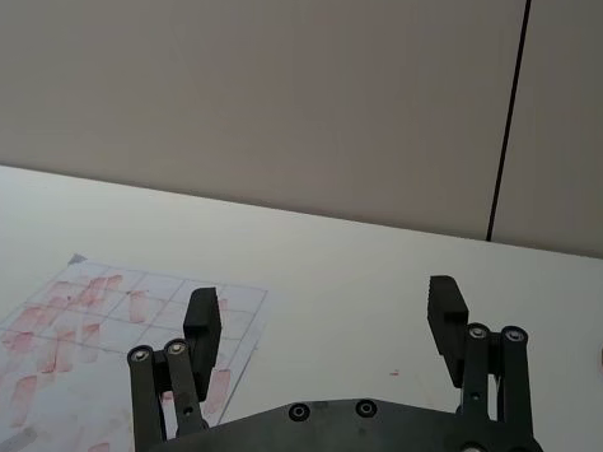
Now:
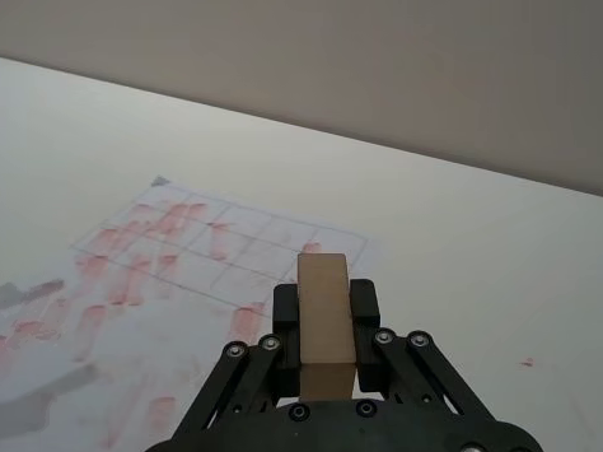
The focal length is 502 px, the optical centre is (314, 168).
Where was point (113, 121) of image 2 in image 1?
[24, 205]
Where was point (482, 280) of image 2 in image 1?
[360, 315]
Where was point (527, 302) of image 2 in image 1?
[394, 327]
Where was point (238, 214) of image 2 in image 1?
[152, 281]
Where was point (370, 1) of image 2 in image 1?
[257, 89]
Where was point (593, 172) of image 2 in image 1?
[447, 217]
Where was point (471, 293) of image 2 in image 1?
[351, 326]
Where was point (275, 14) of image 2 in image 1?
[175, 101]
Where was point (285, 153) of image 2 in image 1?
[191, 223]
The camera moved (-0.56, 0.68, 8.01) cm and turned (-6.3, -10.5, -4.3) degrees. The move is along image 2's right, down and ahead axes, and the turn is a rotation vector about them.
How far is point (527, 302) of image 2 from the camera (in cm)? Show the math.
In image 1: (394, 327)
Lens distortion: small
Corrected for the turn = (394, 327) rotated by (6.3, 10.5, 4.3) degrees = (478, 283)
Parallax in x = 478 - 527 = -49 px
Pixels from centre = 478 - 314 = 164 px
Depth = (focal length · move right - pixels from centre · move ahead) / parallax = (502 · (-0.56) - 164 · 8.01) / (-49) = (-281.12 - 1313.64) / (-49) = -1594.76 / (-49) = 32.5 cm
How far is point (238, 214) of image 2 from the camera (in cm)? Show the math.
In image 1: (152, 281)
Lens distortion: small
Corrected for the turn = (152, 281) rotated by (6.3, 10.5, 4.3) degrees = (245, 212)
Parallax in x = 245 - 238 = 7 px, too small to triangulate
Depth ≈ 38.8 cm
